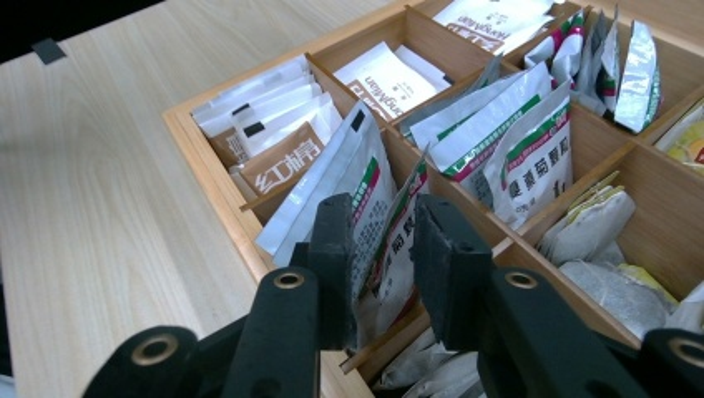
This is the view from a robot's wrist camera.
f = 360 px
[request] Ranking point (166,228) and point (447,150) by distance from the camera, which comes out farther?
[reply] point (166,228)
[request] Depth reading at the upright sachet at (391,249)? (in meters) Digits only.
[reply] 0.133
[request] Depth to point (512,35), please. (in meters) Digits only.
[reply] 0.196
[request] Is point (412,100) more than 0.3 metres from where the picture was taken? (yes/no)
[reply] no
[request] i need the depth for point (201,246)
(in meters) Digits only.
[reply] 0.219
[request] What distance separates point (396,355) from the camera? (in meters) Digits only.
[reply] 0.128
[request] What distance is point (440,145) from the camera at? (in meters) Digits only.
[reply] 0.137
[request] What's the distance between point (166,228) and the upright sachet at (391,249)? (in meters) Digits only.
[reply] 0.163
